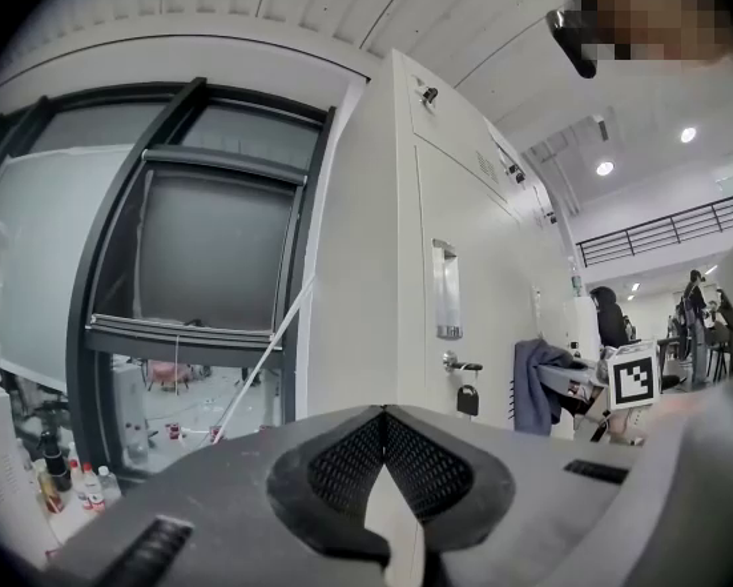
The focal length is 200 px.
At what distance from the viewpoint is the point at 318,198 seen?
80.7 cm

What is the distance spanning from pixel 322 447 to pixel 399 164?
0.267 meters

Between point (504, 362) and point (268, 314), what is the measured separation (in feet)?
2.884

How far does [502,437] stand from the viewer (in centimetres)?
5.7

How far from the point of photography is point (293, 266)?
83.7 centimetres

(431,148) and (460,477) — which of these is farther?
(431,148)

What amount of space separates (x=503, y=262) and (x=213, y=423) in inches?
43.25

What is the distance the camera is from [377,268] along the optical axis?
0.727 ft

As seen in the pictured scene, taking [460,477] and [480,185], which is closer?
[460,477]

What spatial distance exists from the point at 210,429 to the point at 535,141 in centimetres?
275.2

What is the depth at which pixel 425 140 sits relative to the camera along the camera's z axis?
0.845 feet

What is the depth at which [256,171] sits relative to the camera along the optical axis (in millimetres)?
818

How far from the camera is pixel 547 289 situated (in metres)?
0.394

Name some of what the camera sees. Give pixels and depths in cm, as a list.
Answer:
- cloth (535, 386): 22.4 cm

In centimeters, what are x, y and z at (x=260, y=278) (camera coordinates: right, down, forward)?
(-48.2, -6.8, 86.2)

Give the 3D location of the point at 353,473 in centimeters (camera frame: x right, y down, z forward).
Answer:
(-0.7, 7.7, 6.8)

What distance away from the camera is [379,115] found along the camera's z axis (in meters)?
0.301

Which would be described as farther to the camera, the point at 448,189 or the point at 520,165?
the point at 520,165
